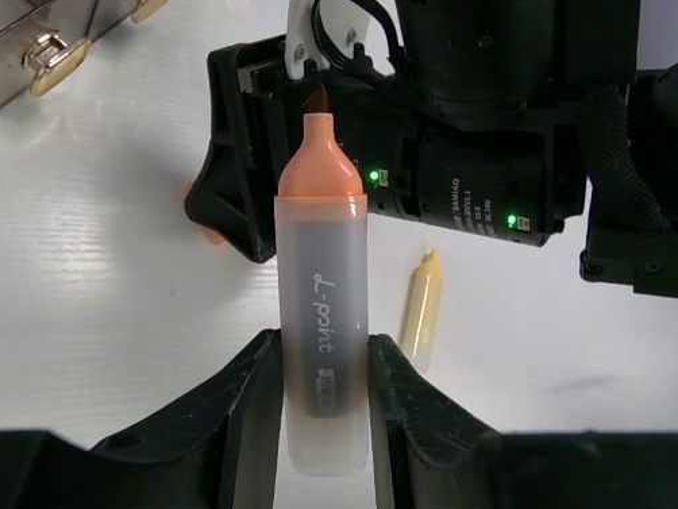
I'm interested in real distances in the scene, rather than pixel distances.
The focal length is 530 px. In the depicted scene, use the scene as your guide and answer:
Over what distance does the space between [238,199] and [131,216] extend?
0.07 meters

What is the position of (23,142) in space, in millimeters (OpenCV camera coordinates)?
(-167, -59, 283)

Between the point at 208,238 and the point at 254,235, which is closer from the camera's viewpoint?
the point at 254,235

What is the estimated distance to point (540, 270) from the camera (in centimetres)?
51.1

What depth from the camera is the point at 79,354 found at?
267 millimetres

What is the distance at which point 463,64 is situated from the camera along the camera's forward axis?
16.1 centimetres

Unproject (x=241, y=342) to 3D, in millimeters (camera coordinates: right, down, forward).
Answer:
(-59, 53, 317)

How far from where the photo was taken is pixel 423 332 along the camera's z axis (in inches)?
15.38

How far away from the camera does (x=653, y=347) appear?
23.51 inches

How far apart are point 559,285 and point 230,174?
0.38m

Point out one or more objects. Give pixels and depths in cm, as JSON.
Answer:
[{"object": "orange highlighter", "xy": [322, 278], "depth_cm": 13.5}]

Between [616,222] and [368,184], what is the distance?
95mm

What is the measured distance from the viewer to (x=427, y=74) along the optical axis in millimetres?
171

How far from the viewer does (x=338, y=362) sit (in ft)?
0.46

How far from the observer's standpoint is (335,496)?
0.32m

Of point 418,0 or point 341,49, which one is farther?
point 341,49

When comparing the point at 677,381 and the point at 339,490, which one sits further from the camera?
the point at 677,381

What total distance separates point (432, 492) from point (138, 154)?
0.31 m
